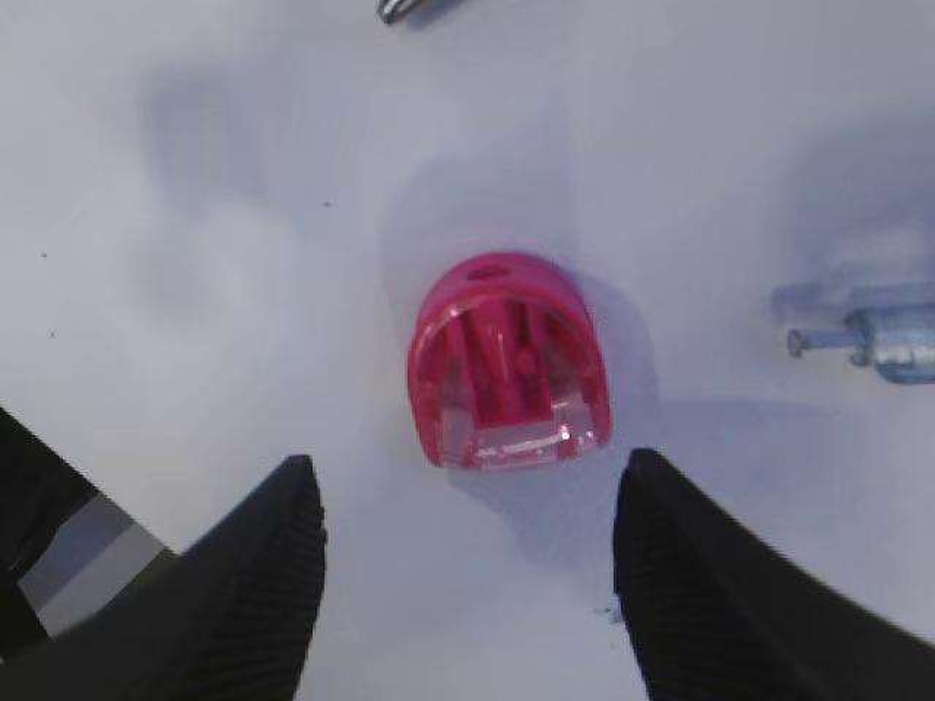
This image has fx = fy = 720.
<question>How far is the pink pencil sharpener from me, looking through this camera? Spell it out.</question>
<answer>one hundred thirty-one millimetres</answer>
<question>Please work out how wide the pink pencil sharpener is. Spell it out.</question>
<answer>thirty-five millimetres</answer>
